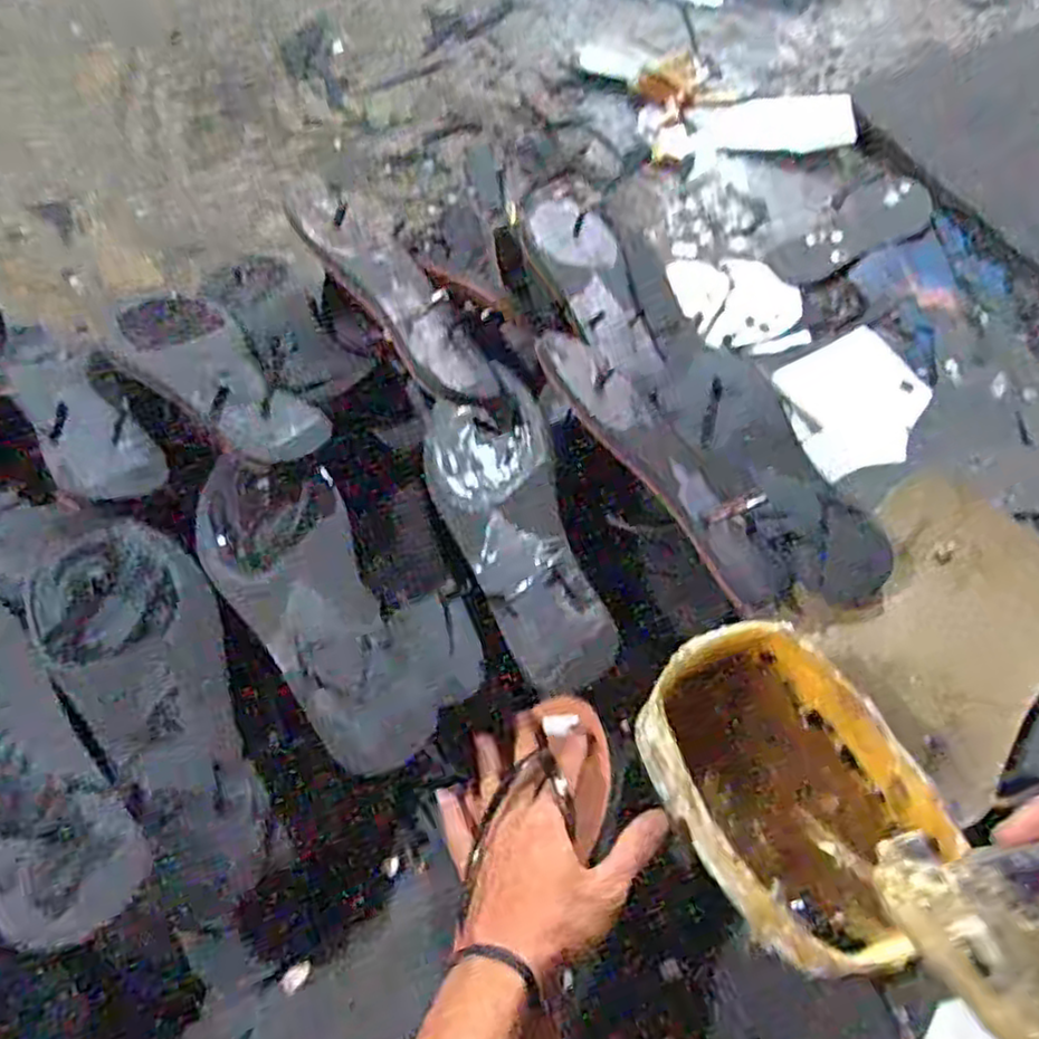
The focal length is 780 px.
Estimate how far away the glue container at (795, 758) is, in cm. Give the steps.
Opposite edges: (690, 639), (916, 961)
Physical span ≈ 24.3 cm
Span in pixels = √((916 - 690)² + (961 - 639)²) = 393 px
Depth = focal length × physical span / span in pixels = 780 × 24.3 / 393 = 48.2 cm
